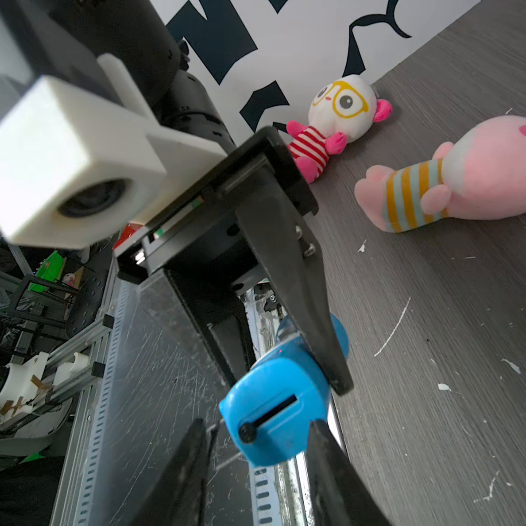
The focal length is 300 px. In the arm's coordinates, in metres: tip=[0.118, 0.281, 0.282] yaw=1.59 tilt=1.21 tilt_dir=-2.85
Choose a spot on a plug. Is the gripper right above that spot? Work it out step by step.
Plug: at (273, 414)
Going straight down, the gripper lands at: (277, 436)
Offset right in the image ≈ -0.001 m
Offset up in the image ≈ 0.007 m
Image right, in the arm's axes = (cos(yaw), sin(yaw)) = (cos(1.59), sin(1.59)) = (-0.019, 1.000)
Image up, in the arm's axes = (-sin(yaw), cos(yaw)) = (-1.000, -0.019)
Move = offset right × image right + offset up × image up = -0.001 × (-0.019, 1.000) + 0.007 × (-1.000, -0.019) = (-0.007, -0.001) m
Target = tip + move = (0.118, 0.281) + (-0.007, -0.001) = (0.111, 0.280) m
Length of the move = √((-0.007)² + (-0.001)²) = 0.007 m
Lined up (within 0.02 m)? 0.007 < 0.02, so yes
